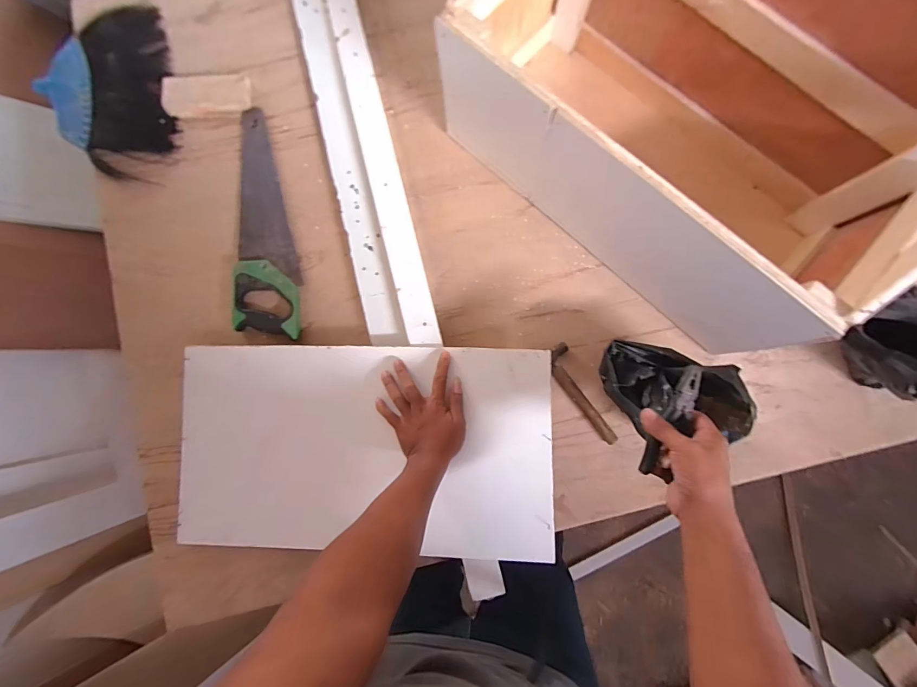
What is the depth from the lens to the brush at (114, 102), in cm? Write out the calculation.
Edge pixels: (123, 6), (123, 180)
Physical size parallel to the image plane ~ 32.7 cm
Size in pixels = 180 - 6 = 174 px
Focal length ~ 390 px
Distance from the camera = focal length * physical size / size in pixels = 390 * 32.7 / 174 = 73.3 cm
